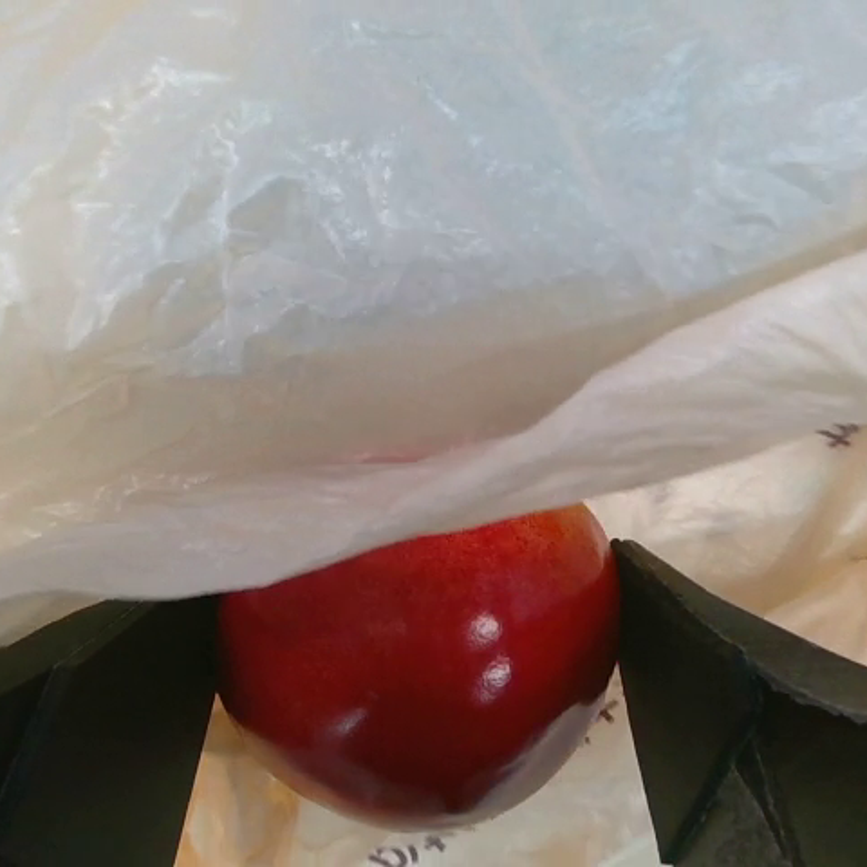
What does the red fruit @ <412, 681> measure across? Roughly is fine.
About 5 centimeters.
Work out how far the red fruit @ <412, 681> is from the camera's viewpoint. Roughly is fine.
About 10 centimeters.
